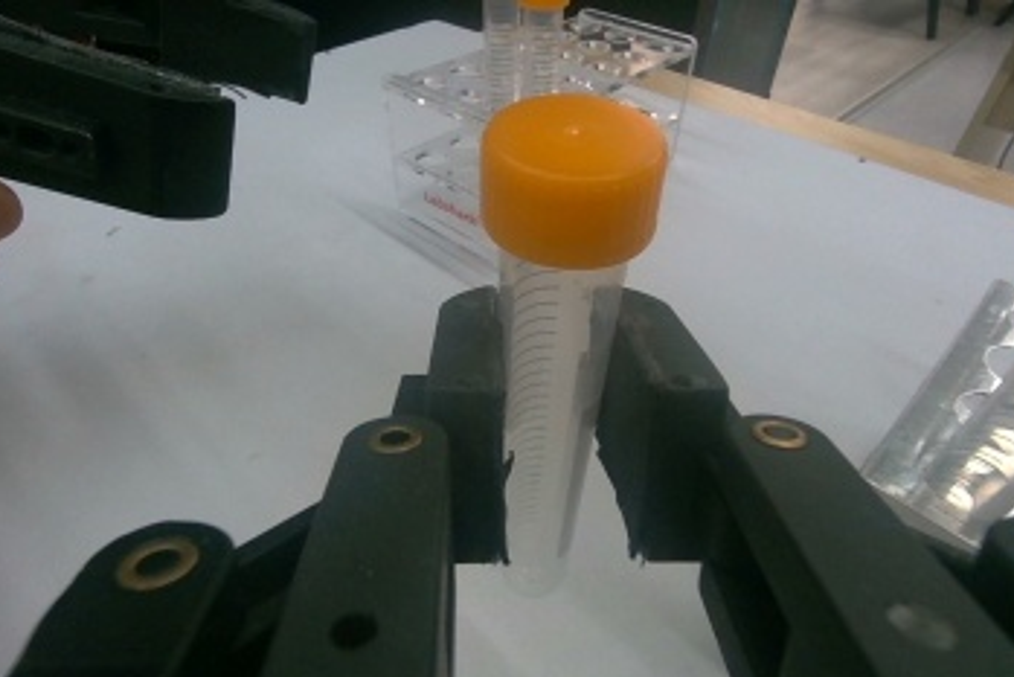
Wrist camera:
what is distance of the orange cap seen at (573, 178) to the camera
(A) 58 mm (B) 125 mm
(A)
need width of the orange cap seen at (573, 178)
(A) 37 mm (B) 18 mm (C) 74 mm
(B)
